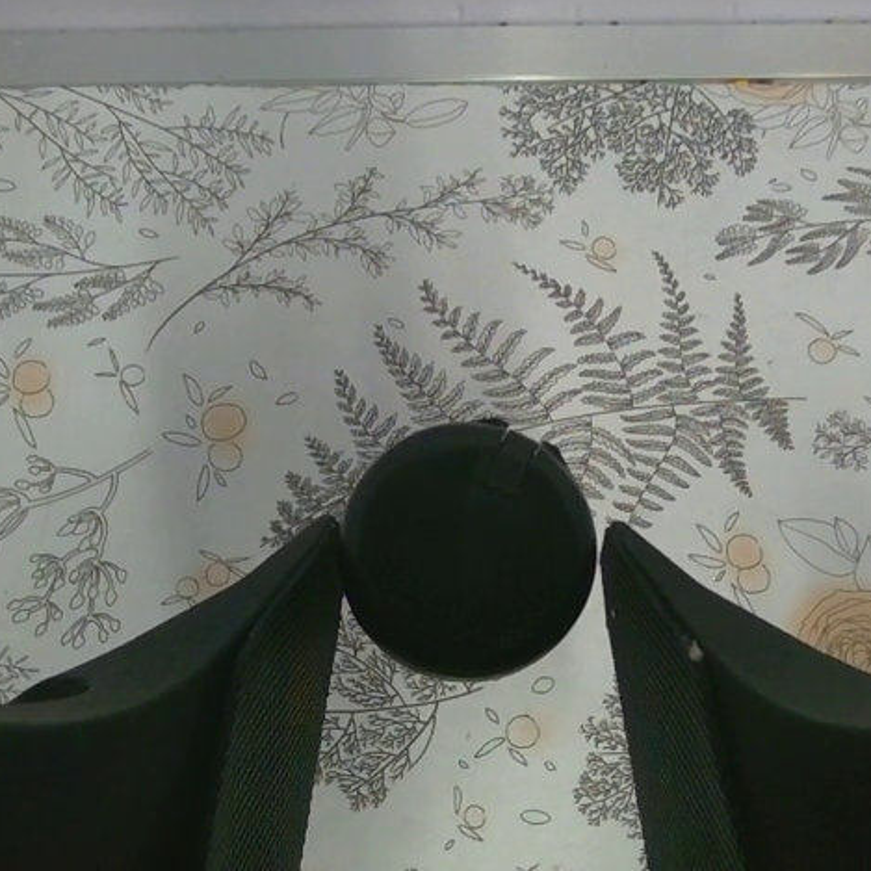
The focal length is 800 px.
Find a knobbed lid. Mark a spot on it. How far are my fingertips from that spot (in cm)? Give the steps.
Where the fingertips would meet: pixel (475, 534), depth ≈ 14.9 cm
Knobbed lid: pixel (468, 519), depth ≈ 12.3 cm
Forward = object depth - fingertip depth = 12.3 - 14.9 = -2.6 cm
Right of the fingertips ≈ -0.1 cm
Down from the fingertips ≈ -0.6 cm
Total distance = √(forward² + right² + down²) = √((-2.6)² + (-0.1)² + (-0.6)²) = 2.7 cm
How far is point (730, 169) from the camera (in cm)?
25.3
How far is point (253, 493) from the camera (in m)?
0.228
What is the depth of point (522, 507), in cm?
12.3
